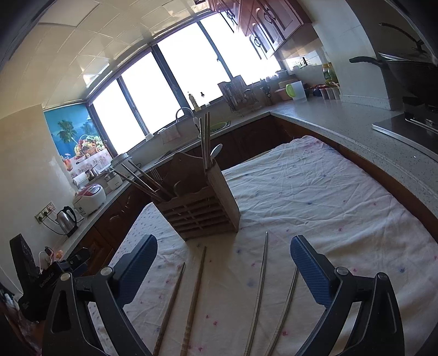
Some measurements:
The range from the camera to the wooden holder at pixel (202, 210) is 0.33 meters.
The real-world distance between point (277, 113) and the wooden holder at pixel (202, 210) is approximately 0.95 meters.
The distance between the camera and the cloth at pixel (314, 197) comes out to 0.31 meters.
